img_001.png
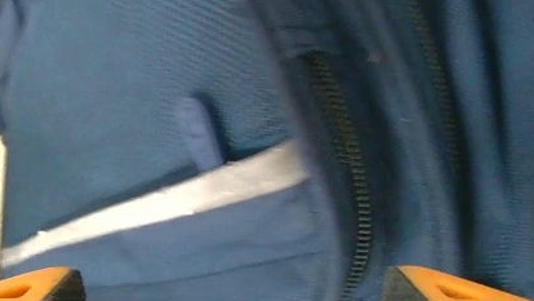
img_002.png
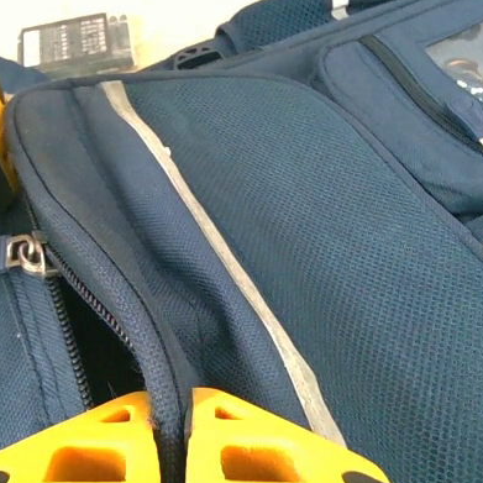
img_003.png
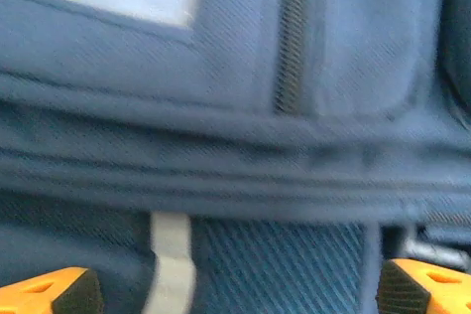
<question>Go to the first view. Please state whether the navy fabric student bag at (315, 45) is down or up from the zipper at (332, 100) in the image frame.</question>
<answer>Up.</answer>
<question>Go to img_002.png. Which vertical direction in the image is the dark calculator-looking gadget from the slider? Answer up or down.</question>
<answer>Up.</answer>
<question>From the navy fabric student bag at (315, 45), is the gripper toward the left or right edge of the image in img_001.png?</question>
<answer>Left.</answer>
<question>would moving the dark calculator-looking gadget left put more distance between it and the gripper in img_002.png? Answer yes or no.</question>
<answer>Yes.</answer>
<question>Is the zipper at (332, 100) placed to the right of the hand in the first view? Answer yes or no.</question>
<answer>Yes.</answer>
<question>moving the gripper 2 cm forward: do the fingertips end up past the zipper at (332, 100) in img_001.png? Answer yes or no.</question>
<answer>No.</answer>
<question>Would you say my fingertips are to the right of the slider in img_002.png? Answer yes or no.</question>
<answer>Yes.</answer>
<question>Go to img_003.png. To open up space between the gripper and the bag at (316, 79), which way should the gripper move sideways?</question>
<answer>Left.</answer>
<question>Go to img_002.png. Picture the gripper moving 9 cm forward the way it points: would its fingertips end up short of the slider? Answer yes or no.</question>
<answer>No.</answer>
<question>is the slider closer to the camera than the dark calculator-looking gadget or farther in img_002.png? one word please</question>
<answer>Closer.</answer>
